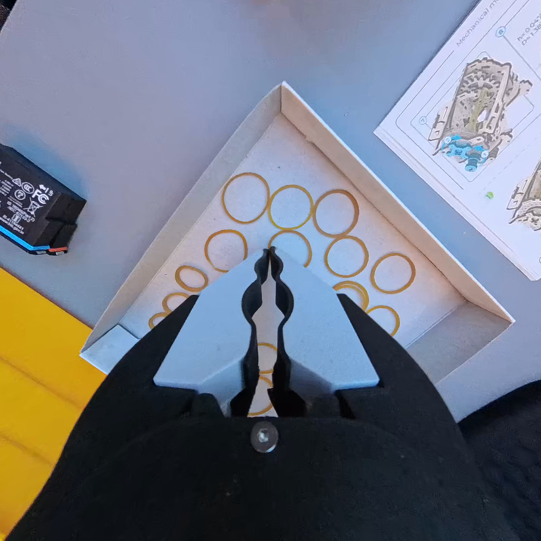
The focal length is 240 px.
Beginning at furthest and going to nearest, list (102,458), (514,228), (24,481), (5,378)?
(514,228) > (5,378) > (24,481) > (102,458)

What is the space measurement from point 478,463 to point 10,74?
15.40 inches

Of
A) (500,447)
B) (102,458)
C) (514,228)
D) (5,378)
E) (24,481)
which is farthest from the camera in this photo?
(500,447)

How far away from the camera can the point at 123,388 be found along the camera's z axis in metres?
0.063

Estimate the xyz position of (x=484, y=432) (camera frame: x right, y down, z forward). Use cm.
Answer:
(15.4, 11.7, 17.0)

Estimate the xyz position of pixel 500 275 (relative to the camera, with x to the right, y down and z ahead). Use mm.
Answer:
(148, 3, 152)

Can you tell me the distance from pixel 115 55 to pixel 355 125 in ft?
0.446

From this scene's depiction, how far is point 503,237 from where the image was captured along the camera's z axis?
14.5 centimetres

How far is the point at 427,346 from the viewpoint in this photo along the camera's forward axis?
160 mm

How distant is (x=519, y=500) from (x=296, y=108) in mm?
315

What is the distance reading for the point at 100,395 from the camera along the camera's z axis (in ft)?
0.202

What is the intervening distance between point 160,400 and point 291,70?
16.0 cm

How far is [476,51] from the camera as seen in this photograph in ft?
0.389

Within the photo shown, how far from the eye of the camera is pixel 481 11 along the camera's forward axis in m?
0.114

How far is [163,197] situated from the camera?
149 millimetres

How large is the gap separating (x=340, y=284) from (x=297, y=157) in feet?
0.275

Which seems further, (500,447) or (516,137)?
(500,447)

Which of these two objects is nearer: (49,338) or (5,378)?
(5,378)

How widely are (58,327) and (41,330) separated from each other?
10 millimetres

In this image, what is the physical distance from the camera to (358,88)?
12.8cm

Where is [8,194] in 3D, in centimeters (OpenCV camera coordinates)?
(-14.2, -4.1, 12.9)

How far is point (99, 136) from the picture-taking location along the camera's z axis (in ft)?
0.460

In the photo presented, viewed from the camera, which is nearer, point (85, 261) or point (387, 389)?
point (387, 389)
